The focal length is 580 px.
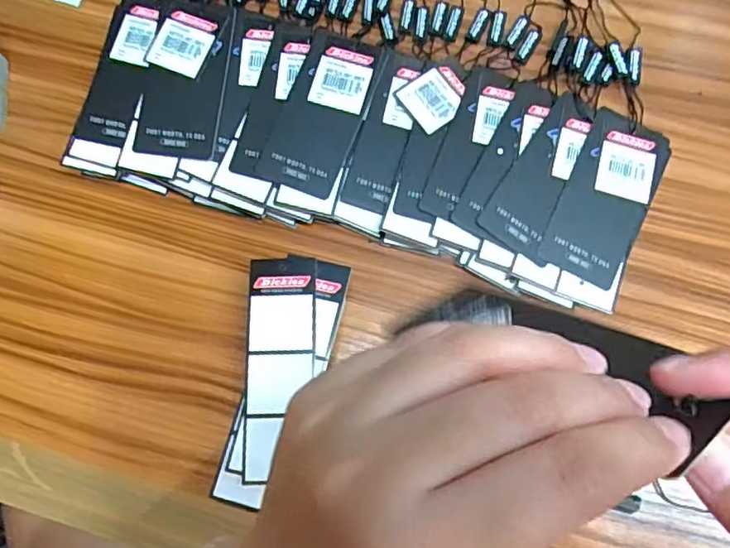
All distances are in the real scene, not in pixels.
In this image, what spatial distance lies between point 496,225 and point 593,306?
0.244 feet

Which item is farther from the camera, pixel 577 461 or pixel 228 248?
pixel 228 248

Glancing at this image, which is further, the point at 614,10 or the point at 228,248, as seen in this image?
the point at 614,10

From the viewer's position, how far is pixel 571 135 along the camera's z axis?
1.171ft

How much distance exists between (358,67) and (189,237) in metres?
0.152

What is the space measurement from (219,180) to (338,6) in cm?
15.5

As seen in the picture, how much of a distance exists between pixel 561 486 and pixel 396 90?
29.8 centimetres

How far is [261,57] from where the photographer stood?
14.77 inches

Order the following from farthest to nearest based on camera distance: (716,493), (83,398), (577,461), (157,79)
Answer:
(157,79)
(83,398)
(716,493)
(577,461)

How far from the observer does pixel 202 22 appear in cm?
37.6

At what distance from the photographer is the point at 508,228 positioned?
1.122ft

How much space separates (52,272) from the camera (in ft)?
1.172

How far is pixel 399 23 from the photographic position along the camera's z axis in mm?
400

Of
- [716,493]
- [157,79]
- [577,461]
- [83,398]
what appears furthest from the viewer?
[157,79]

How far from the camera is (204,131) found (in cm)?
36.0

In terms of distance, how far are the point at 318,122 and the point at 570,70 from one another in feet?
0.565

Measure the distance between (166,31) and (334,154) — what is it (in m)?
0.140

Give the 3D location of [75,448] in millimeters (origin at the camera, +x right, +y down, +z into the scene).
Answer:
(-163, 98, 326)

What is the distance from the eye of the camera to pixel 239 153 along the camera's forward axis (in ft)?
1.174

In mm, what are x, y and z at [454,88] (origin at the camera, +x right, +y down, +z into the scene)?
(57, -118, 367)

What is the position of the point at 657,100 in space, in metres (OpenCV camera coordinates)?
(0.191, -0.113, 0.378)

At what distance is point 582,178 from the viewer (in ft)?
1.155
